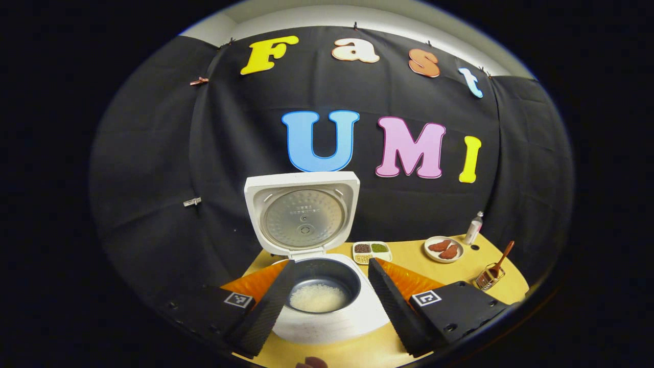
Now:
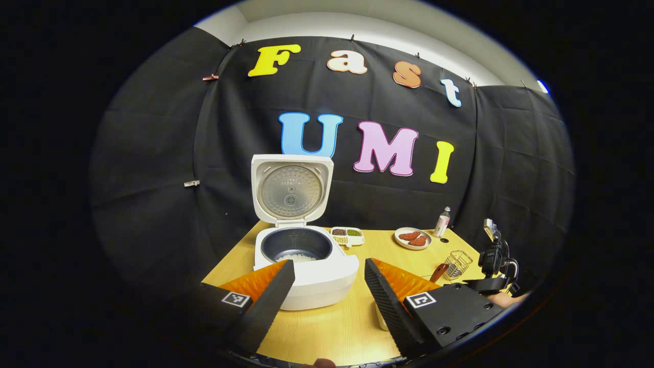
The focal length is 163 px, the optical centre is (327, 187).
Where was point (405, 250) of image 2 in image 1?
[436, 264]
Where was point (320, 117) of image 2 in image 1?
[331, 115]
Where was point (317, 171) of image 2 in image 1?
[336, 193]
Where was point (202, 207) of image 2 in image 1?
[207, 227]
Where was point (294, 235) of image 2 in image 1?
[312, 266]
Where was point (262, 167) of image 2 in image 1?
[262, 195]
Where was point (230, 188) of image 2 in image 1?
[235, 203]
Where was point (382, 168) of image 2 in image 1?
[408, 171]
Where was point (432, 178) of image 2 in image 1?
[461, 178]
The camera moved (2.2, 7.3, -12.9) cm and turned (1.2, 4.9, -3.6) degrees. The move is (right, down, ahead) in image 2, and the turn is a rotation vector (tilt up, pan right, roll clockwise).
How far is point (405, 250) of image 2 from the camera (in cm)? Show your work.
Same point in image 1: (436, 264)
Lens distortion: too large to triangulate
Estimated depth ≈ 64.2 cm
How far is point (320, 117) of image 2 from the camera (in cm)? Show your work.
Same point in image 1: (331, 115)
Lens distortion: too large to triangulate
Estimated depth ≈ 75.1 cm
